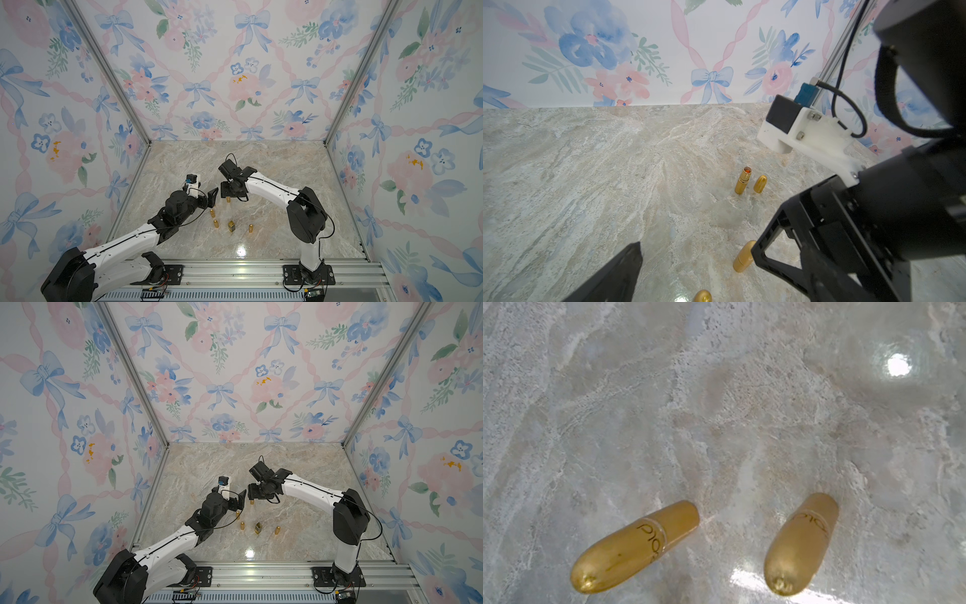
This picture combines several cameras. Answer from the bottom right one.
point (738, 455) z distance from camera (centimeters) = 19.5
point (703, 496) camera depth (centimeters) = 20.6
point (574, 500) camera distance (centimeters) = 24.4
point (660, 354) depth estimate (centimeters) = 20.6
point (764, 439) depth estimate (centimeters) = 18.8
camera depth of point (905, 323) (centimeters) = 15.2
